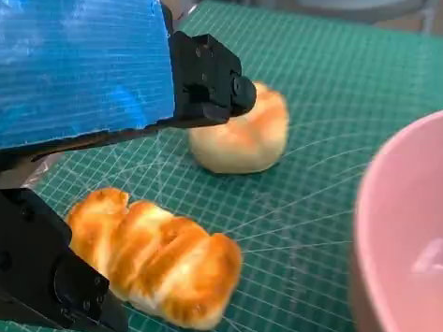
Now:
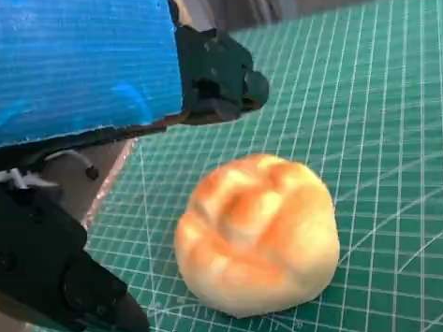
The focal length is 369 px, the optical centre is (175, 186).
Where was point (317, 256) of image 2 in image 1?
[275, 142]
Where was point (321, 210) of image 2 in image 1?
[283, 121]
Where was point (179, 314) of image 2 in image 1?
[175, 166]
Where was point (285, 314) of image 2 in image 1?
[243, 176]
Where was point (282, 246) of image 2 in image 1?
[260, 130]
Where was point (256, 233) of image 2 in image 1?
[248, 120]
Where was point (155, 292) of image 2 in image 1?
[159, 152]
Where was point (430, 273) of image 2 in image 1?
[323, 171]
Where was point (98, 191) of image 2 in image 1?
hidden
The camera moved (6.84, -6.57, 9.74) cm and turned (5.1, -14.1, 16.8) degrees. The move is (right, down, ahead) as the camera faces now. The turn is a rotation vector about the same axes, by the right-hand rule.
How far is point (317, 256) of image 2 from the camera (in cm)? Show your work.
Match in image 1: (275, 142)
Lens distortion: small
With the camera's turn undone = (275, 142) rotated by (-5.1, 14.1, -16.8) degrees = (364, 129)
Disparity in y = 129 − 256 = -127 px
Pixels from centre = 129 − 186 = -57 px
Depth = (focal length × move down − pixels from centre × move ahead) / disparity = (369 × (-6.57) − (-57) × 9.74) / (-127) = (-2424.33 − (-555.18)) / (-127) = -1869.15 / (-127) = 14.7 cm
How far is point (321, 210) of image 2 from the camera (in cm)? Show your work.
Match in image 1: (283, 121)
Lens distortion: small
With the camera's turn undone = (283, 121) rotated by (-5.1, 14.1, -16.8) degrees = (366, 104)
Disparity in y = 104 − 210 = -106 px
Pixels from centre = 104 − 186 = -82 px
Depth = (focal length × move down − pixels from centre × move ahead) / disparity = (369 × (-6.57) − (-82) × 9.74) / (-106) = (-2424.33 − (-798.68)) / (-106) = -1625.65 / (-106) = 15.3 cm
